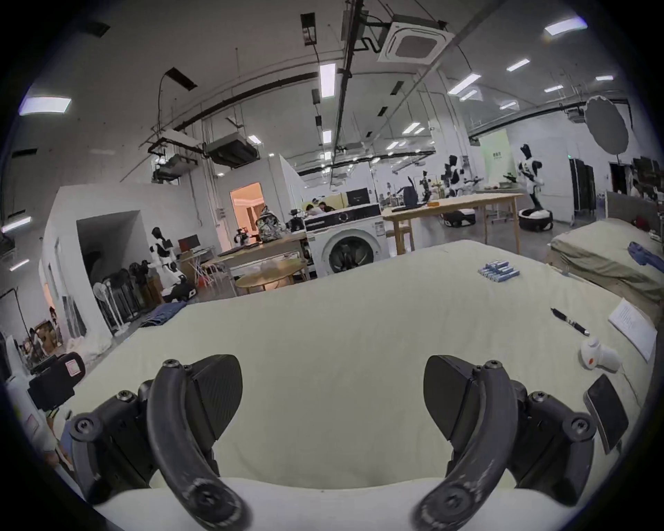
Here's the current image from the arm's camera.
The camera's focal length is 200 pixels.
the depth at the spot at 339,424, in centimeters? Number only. 26
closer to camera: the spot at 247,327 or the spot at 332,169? spot at 247,327
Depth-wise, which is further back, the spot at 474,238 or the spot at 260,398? spot at 474,238
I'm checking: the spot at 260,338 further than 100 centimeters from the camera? No.
